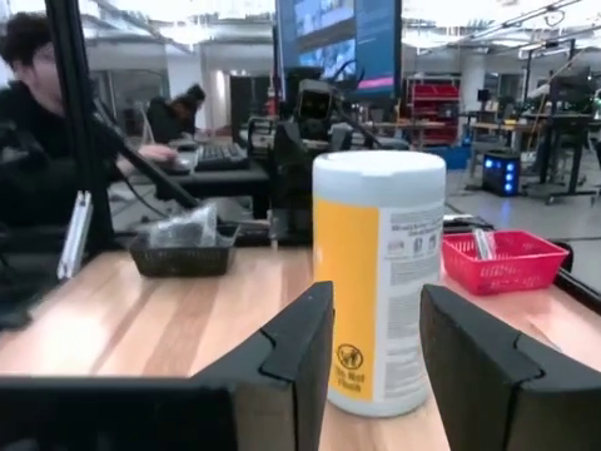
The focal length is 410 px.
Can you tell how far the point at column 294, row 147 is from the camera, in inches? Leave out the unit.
21.8

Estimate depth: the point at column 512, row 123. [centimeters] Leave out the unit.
501.6

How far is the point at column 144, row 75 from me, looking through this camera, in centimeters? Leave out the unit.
469.6

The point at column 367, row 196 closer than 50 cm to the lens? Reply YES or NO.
YES

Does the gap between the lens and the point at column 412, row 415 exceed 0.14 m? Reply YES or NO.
YES

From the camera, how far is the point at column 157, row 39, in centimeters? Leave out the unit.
465.3

